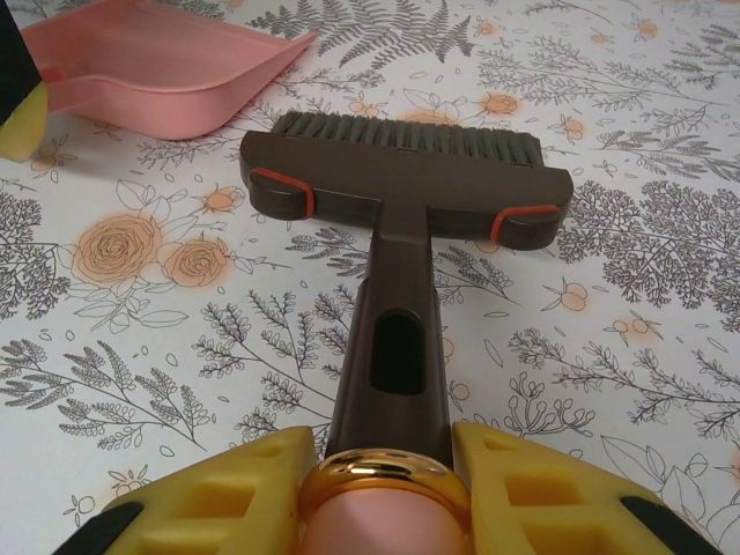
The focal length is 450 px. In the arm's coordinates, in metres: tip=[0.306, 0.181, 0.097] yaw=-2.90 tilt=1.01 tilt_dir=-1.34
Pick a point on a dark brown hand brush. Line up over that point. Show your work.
Dark brown hand brush: at (414, 182)
Where the gripper would land: (379, 449)
Gap right in the picture: about 0.016 m
Gap up in the picture: about 0.101 m
Picture right, in the arm's axes = (cos(yaw), sin(yaw)) = (cos(-2.90), sin(-2.90)) = (-0.971, -0.239)
Picture up, in the arm's axes = (-sin(yaw), cos(yaw)) = (0.239, -0.971)
Move = gap right * picture right + gap up * picture up = 0.016 * (-0.971, -0.239) + 0.101 * (0.239, -0.971) = (0.009, -0.102) m
New position = tip + move = (0.306, 0.181) + (0.009, -0.102) = (0.315, 0.079) m
Length of the move = sqrt(0.009^2 + (-0.102)^2) = 0.102 m
Lined up already (within 0.02 m)? 0.102 >= 0.02, so no
